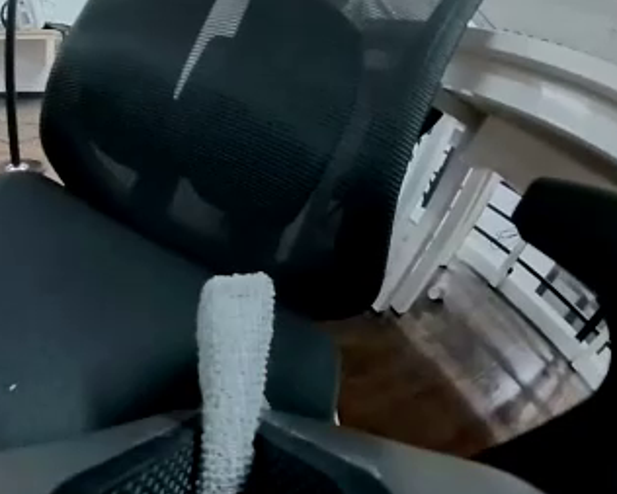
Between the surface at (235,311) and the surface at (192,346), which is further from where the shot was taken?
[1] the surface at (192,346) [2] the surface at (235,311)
[1]
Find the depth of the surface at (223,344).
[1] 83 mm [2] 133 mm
[1]
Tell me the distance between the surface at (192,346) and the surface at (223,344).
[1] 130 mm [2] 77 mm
[1]
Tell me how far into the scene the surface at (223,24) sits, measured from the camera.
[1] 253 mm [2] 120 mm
[1]
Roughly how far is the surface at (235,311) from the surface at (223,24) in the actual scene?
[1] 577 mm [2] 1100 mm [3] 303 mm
[3]
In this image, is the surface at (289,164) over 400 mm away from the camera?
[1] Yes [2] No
[2]
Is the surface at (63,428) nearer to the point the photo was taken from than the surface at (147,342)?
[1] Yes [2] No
[1]
